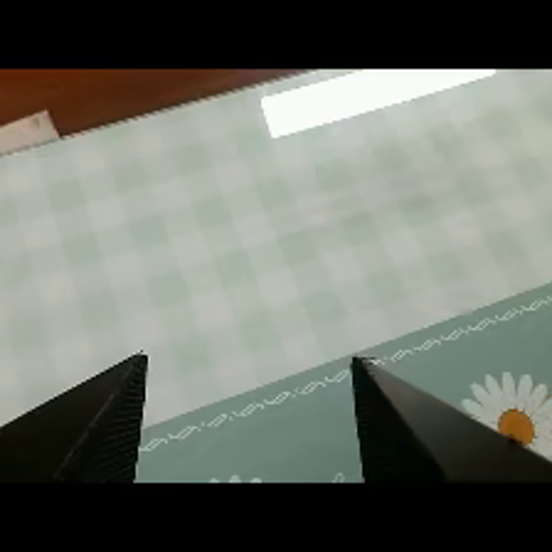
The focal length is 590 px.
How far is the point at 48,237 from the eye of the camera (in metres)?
0.666

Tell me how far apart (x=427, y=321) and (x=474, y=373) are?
74 mm

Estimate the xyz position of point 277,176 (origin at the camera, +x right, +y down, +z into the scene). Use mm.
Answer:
(24, -131, 712)

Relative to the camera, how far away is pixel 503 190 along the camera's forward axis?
72.5 centimetres

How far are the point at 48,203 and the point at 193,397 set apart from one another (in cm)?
28.4

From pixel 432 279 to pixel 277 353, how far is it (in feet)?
0.657

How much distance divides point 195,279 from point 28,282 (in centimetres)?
18.2

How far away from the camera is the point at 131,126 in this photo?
28.65 inches

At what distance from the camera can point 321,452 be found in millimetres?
597

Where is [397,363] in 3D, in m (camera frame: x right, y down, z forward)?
(0.152, 0.084, 0.638)

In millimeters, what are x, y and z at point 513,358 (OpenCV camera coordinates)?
(282, 81, 651)

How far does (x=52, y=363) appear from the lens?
61.3cm

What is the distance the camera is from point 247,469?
1.924ft

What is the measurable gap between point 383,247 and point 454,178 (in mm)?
136

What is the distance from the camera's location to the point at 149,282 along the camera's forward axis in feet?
2.141

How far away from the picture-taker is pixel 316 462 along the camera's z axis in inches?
23.35

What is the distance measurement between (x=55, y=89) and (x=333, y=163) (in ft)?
1.182

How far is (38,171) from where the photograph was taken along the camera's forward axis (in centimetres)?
69.8
